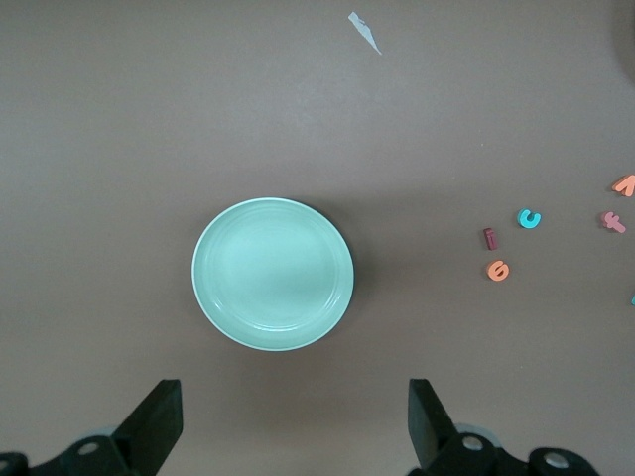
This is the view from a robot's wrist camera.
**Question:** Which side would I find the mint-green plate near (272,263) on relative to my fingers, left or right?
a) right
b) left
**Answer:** b

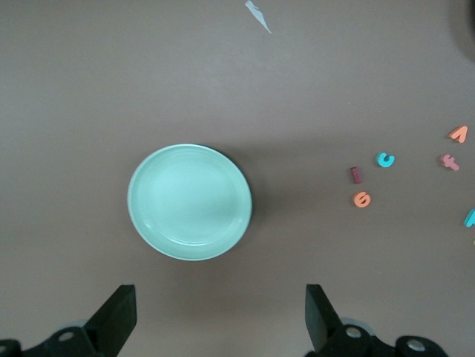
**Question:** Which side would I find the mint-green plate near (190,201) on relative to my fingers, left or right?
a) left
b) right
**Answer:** a

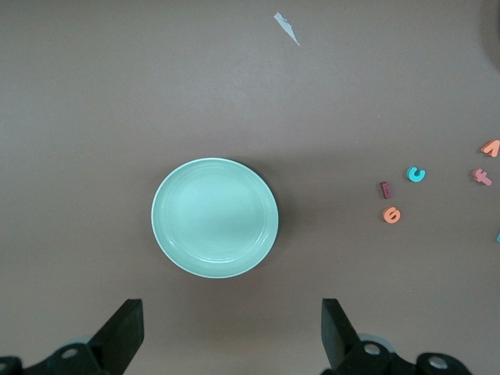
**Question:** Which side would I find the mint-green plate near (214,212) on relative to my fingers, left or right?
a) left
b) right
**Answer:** a

